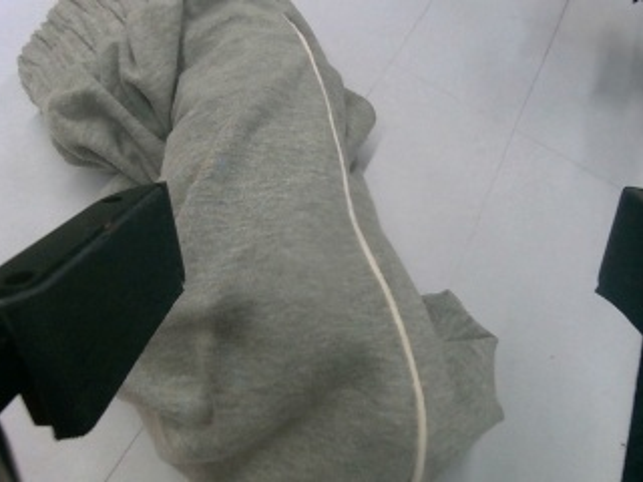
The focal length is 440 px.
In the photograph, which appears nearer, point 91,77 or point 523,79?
point 91,77

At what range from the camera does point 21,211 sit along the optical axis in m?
0.21

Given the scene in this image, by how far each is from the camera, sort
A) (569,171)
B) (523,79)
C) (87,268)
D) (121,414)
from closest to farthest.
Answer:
(87,268)
(121,414)
(569,171)
(523,79)

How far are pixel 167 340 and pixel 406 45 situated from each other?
0.804 feet

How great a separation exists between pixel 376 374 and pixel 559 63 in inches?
11.44

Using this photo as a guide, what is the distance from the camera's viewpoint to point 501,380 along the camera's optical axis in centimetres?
20.1

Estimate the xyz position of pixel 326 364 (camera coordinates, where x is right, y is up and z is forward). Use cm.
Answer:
(0.2, -3.6, 12.8)

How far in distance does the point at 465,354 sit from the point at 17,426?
0.17 m

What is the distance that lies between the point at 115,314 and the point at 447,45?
29.2 centimetres

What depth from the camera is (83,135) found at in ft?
0.61

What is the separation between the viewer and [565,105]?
0.28 m

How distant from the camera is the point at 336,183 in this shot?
155 mm

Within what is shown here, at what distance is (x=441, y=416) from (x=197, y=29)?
0.18 meters

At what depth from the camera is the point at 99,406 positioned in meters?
0.07

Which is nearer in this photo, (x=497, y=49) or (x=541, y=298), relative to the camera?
(x=541, y=298)

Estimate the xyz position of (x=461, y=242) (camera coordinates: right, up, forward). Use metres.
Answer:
(0.076, -0.001, 0.229)

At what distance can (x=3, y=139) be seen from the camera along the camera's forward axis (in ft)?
0.73

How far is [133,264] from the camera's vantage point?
7.8 cm

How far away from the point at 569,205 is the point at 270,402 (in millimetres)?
214

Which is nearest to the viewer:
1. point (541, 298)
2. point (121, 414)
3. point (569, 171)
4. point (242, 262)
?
point (242, 262)

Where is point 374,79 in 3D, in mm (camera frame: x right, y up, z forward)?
(34, 101, 270)

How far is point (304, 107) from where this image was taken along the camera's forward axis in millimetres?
166

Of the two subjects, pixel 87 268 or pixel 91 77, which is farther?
pixel 91 77
